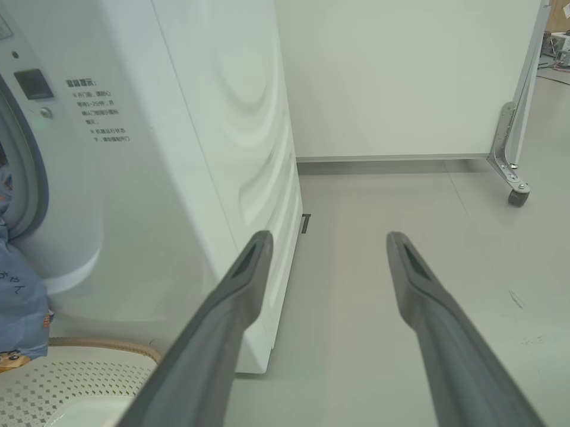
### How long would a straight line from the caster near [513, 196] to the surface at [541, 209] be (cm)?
around 7.8 cm

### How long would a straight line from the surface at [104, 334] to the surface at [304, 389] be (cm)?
around 30.0 cm

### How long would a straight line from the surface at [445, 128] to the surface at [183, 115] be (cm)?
around 78.4 cm

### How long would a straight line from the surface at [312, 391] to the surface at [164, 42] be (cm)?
around 48.5 cm

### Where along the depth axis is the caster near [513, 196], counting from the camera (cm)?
around 71.2 cm

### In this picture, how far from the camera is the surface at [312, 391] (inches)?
around 17.8 in

